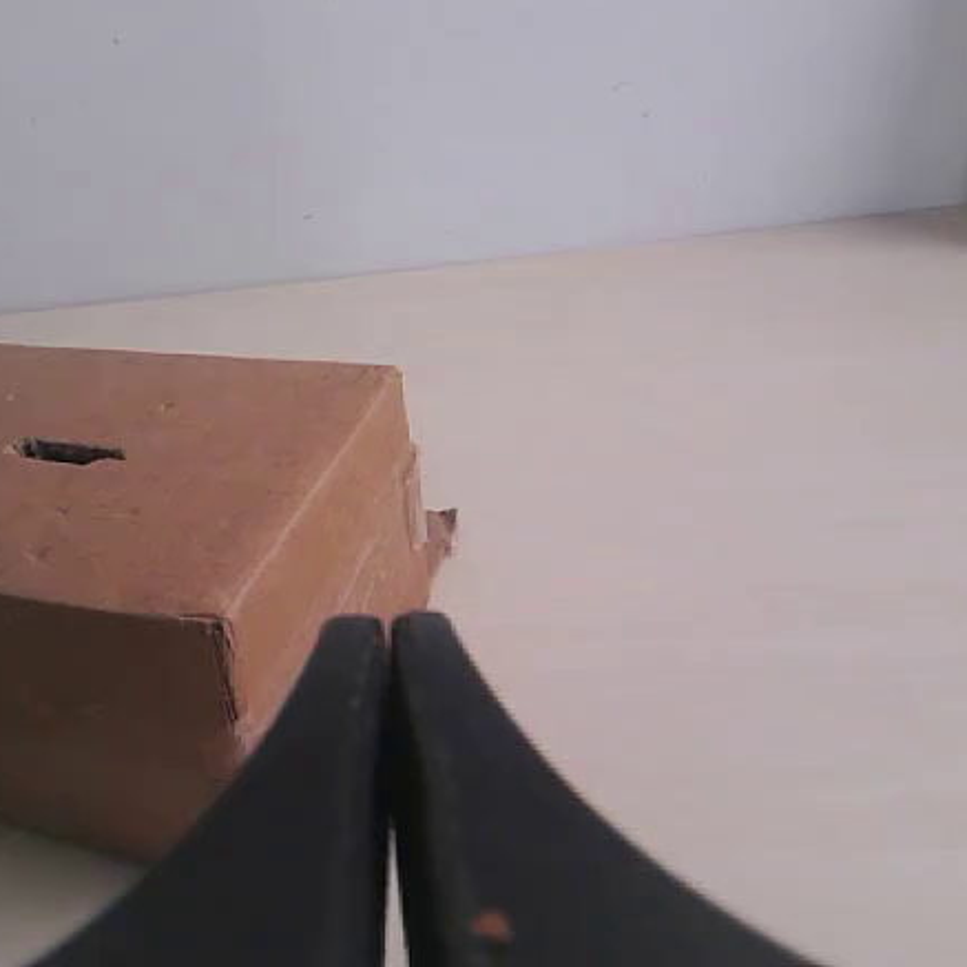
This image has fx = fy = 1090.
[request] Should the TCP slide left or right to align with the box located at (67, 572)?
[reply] left
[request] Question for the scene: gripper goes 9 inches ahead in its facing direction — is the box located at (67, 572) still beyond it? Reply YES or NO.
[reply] NO.
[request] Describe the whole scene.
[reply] A worn brown cardboard box with a dark slot in its top rests on the left side of a pale, mostly empty surface. A light grey-white wall with a few small marks runs along the back. Two dark, tapering gripper fingers reach in from the bottom, their tips close together.
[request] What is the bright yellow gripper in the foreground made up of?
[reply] The gripper isn't yellow; its two visible fingers are black or dark grey.
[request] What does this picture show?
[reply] A brown cardboard box sits on a pale surface in front of a plain wall, with dark gripper fingers in the foreground.
